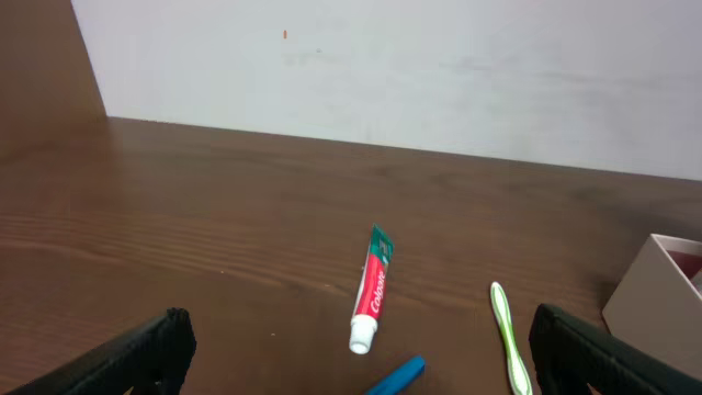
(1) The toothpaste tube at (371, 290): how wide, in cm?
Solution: ~2.2 cm
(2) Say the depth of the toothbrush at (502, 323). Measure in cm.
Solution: ~29.9 cm
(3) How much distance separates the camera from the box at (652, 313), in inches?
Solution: ~9.9 in
